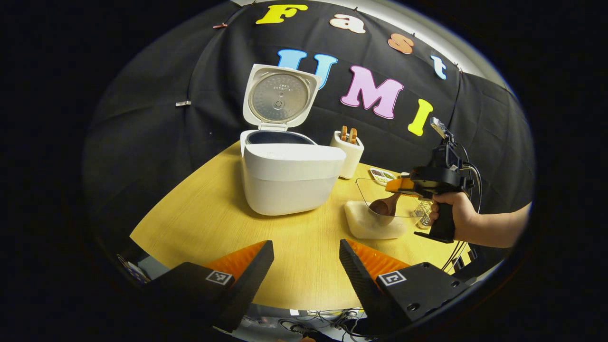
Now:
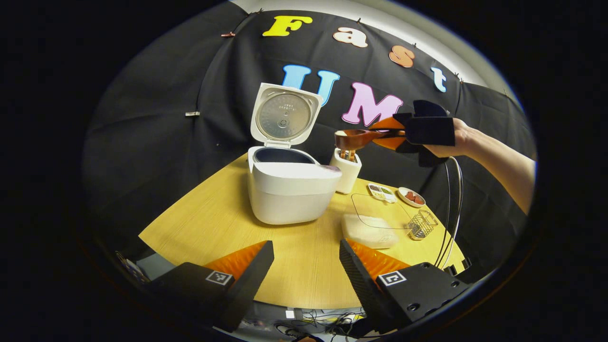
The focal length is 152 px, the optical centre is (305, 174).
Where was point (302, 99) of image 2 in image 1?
[299, 78]
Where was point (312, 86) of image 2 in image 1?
[309, 69]
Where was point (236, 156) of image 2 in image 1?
[229, 143]
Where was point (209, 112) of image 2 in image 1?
[201, 100]
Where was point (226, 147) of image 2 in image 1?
[218, 136]
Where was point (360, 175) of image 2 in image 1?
[362, 160]
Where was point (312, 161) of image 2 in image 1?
[311, 143]
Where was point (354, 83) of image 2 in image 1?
[353, 67]
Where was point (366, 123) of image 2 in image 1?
[366, 106]
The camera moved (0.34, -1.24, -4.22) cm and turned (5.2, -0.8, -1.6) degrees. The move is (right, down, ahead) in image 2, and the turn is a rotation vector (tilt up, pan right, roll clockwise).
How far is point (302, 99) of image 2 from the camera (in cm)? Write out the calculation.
Same point in image 1: (299, 78)
Lens distortion: too large to triangulate
Depth ≈ 46.0 cm
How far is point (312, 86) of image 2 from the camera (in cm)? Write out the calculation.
Same point in image 1: (309, 69)
Lens distortion: too large to triangulate
Depth ≈ 70.4 cm
